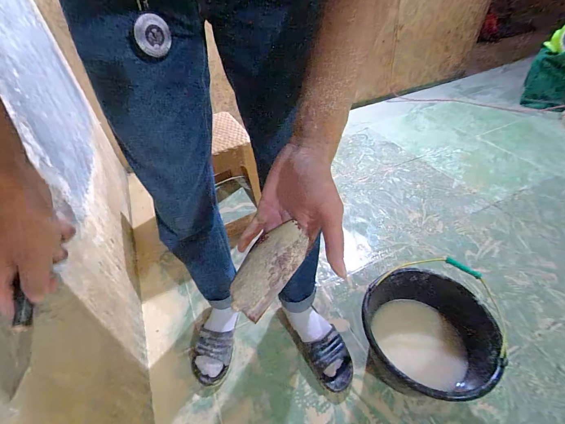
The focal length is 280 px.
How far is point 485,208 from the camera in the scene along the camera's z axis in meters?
1.099

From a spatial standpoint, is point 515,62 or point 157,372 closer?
point 157,372

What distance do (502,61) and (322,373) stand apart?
201.9 cm

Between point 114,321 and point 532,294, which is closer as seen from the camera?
point 114,321

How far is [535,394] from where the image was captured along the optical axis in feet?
2.225

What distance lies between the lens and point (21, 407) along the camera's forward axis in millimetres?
329

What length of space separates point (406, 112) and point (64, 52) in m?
1.684

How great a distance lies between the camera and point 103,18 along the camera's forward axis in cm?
37.0

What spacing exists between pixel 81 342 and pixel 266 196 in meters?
0.469

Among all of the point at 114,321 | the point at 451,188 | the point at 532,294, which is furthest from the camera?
the point at 451,188

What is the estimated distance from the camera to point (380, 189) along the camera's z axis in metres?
1.229

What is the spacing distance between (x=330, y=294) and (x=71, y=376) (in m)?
0.671

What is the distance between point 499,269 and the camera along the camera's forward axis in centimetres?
97.7

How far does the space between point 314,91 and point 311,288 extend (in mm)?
570

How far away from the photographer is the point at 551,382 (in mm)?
703

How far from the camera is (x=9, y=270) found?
265mm

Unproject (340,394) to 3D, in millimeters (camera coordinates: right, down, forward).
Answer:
(146, 455, 692)

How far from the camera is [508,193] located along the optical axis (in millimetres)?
1182

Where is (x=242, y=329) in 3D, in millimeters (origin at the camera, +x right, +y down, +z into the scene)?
(-118, 348, 823)

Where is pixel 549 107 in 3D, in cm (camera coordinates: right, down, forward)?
(112.8, -44.3, 117.0)

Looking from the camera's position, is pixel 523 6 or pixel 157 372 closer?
pixel 157 372

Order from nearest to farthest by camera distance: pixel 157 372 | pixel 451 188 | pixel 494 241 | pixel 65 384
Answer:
1. pixel 65 384
2. pixel 157 372
3. pixel 494 241
4. pixel 451 188

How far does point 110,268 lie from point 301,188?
72.5cm
